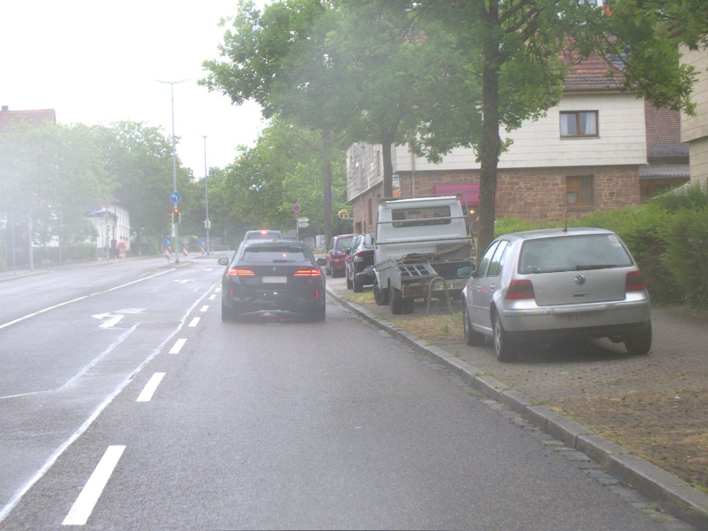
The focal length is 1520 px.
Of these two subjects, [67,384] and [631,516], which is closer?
[631,516]

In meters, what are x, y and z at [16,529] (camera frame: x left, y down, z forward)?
(1.79, 1.38, 7.99)

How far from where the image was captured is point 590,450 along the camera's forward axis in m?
10.8

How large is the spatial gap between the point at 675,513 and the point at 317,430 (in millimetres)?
4702

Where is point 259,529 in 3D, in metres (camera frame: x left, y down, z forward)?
(0.49, 1.37, 7.92)

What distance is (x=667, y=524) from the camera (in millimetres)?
8108

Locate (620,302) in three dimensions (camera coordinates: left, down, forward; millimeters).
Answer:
(-2870, 390, 16372)

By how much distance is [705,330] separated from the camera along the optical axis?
19.8m

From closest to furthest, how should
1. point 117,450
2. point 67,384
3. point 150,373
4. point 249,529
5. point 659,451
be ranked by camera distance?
1. point 249,529
2. point 659,451
3. point 117,450
4. point 67,384
5. point 150,373

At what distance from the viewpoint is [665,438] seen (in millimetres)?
10824

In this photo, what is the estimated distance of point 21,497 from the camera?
29.0 feet

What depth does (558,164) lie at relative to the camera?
59009 millimetres

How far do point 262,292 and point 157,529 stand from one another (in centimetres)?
1859

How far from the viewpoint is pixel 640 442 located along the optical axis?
1063 cm

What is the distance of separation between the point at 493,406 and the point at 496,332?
2.86 m

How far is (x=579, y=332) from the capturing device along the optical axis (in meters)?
16.3

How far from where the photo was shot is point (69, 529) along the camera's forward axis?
7.84 metres

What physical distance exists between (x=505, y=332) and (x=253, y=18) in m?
18.7

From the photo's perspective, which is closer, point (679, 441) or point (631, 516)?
point (631, 516)

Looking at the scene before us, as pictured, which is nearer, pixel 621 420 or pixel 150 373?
pixel 621 420

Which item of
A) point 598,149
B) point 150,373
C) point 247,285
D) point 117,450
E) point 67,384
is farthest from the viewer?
point 598,149

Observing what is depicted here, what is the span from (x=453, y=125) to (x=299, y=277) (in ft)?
28.0

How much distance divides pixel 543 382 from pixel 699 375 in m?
1.50
